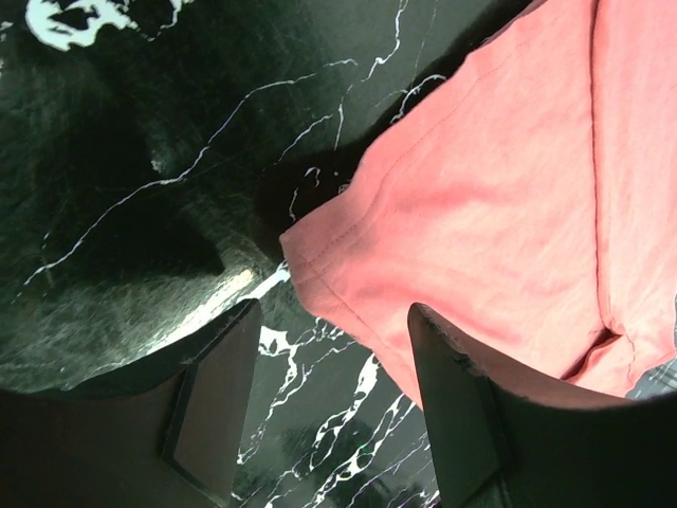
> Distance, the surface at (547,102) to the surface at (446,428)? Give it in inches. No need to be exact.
8
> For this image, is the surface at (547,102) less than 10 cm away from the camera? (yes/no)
no
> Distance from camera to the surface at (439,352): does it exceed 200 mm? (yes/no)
no
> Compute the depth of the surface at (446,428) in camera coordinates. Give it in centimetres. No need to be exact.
10
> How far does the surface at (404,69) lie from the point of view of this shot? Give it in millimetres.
165
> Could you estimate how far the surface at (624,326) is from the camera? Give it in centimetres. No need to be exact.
45
